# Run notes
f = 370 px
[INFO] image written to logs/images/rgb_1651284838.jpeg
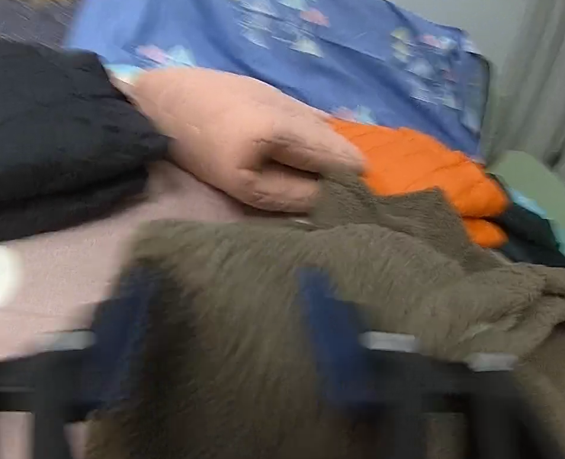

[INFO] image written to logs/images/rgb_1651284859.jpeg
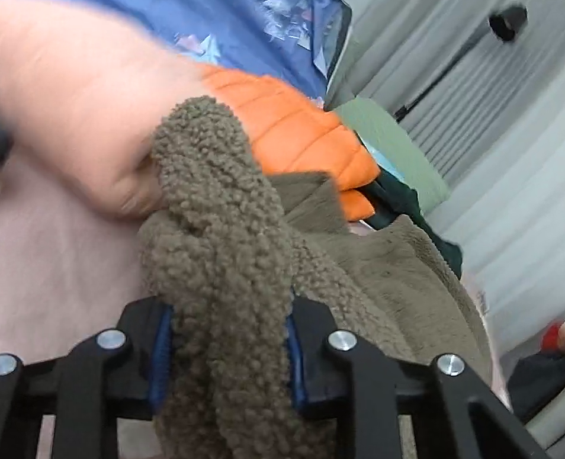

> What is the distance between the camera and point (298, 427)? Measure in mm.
78 mm
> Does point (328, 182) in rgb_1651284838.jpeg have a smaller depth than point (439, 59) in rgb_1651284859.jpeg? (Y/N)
Y
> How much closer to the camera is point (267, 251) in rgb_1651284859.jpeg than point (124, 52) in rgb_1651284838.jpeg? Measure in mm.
696 mm
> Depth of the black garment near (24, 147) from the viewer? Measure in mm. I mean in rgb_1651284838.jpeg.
231 mm
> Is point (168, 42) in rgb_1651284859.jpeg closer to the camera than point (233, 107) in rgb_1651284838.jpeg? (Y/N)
N
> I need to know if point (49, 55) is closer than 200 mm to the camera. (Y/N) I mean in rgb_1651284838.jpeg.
N
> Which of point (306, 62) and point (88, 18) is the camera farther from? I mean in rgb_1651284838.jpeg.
point (306, 62)
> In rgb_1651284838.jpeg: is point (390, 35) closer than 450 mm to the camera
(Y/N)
N
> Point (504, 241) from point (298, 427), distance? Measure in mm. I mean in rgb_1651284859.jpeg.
1454 mm
